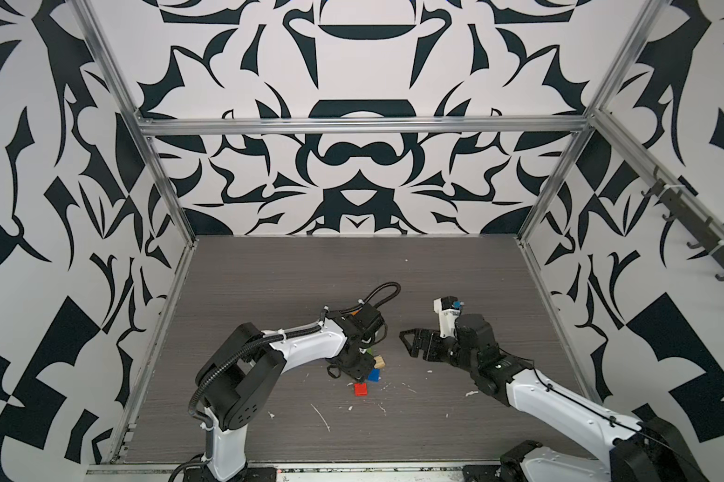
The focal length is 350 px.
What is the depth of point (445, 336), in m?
0.776
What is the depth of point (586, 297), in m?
0.970
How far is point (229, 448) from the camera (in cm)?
59.1
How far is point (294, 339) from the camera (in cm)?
55.6
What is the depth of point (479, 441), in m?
0.824
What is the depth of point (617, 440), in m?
0.444
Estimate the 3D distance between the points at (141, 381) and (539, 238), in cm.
133.0
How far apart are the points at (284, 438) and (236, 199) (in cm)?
74.3
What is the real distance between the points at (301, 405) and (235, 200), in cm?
68.5
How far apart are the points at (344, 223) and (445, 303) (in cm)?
55.8
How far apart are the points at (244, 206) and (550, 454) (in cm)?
105.1
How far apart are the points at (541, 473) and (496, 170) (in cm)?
82.5
